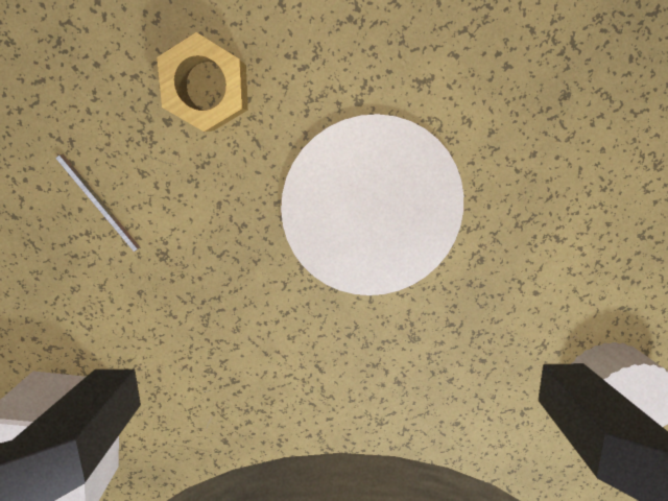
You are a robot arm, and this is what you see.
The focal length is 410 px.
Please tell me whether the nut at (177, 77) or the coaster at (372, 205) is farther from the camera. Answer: the coaster
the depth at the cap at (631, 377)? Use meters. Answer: roughly 0.209 meters
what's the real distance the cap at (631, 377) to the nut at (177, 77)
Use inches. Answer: roughly 10.1 inches
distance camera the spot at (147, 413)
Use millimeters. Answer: roughly 229 millimeters
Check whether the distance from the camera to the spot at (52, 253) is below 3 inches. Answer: no
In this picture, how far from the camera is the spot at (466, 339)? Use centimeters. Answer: roughly 22.4 centimeters
